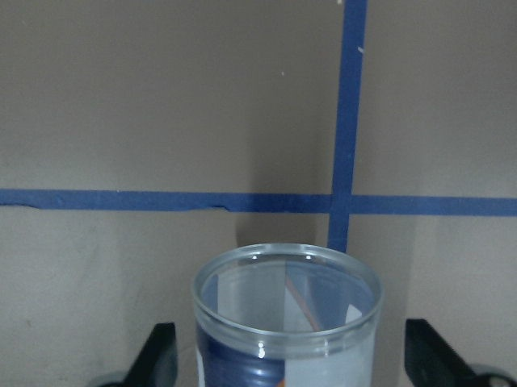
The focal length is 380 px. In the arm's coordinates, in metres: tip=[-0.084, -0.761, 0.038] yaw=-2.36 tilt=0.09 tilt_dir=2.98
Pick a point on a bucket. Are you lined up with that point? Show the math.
Bucket: at (286, 310)
Spot straight below the gripper: (280, 294)
Offset right in the image ≈ 0.004 m
Offset up in the image ≈ -0.011 m
Image right, in the arm's axes = (cos(yaw), sin(yaw)) = (cos(-2.36), sin(-2.36)) = (-0.710, -0.704)
Image up, in the arm's axes = (-sin(yaw), cos(yaw)) = (0.704, -0.710)
Move = offset right × image right + offset up × image up = 0.004 × (-0.710, -0.704) + (-0.011) × (0.704, -0.710) = (-0.011, 0.005) m
New position = tip + move = (-0.084, -0.761) + (-0.011, 0.005) = (-0.095, -0.756) m
Length of the move = √((-0.011)² + 0.005²) = 0.012 m
Lined up (within 0.02 m)? 0.012 < 0.02, so yes
